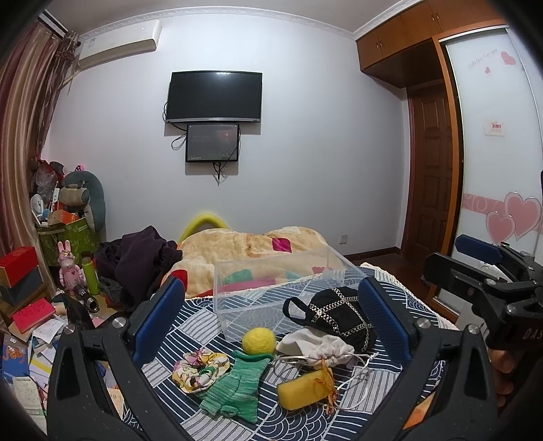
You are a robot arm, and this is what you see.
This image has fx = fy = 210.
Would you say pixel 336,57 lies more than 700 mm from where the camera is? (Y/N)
Y
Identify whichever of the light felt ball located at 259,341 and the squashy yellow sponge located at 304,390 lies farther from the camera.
the light felt ball
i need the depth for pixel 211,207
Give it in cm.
158.2 cm
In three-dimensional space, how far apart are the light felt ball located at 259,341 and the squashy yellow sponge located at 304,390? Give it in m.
0.101 m
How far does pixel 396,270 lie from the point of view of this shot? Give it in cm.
182.4 cm
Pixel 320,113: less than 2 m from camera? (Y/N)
Y
